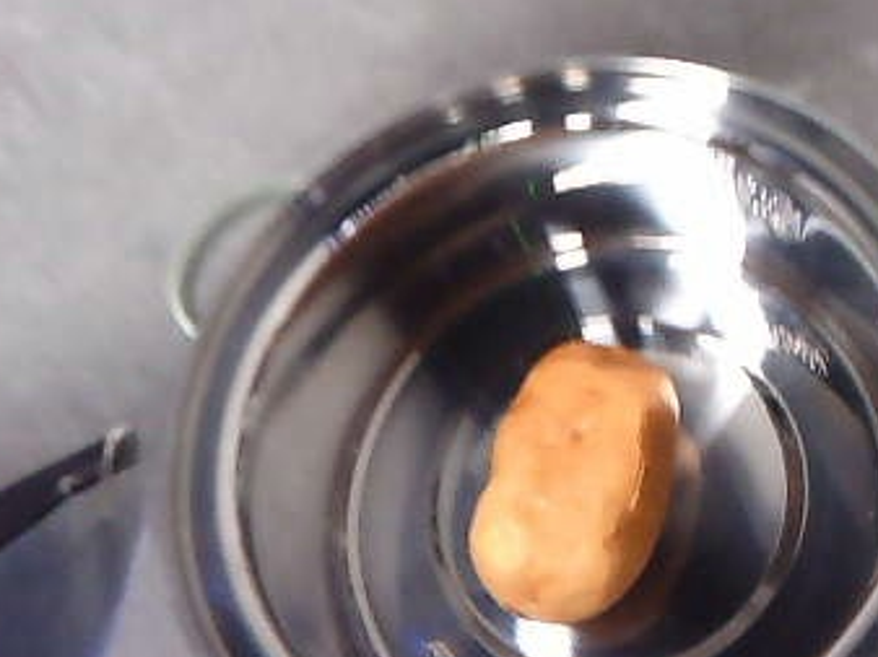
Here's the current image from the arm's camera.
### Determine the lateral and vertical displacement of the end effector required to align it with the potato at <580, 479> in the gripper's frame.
6 mm right, 124 mm down

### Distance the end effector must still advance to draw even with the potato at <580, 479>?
188 mm

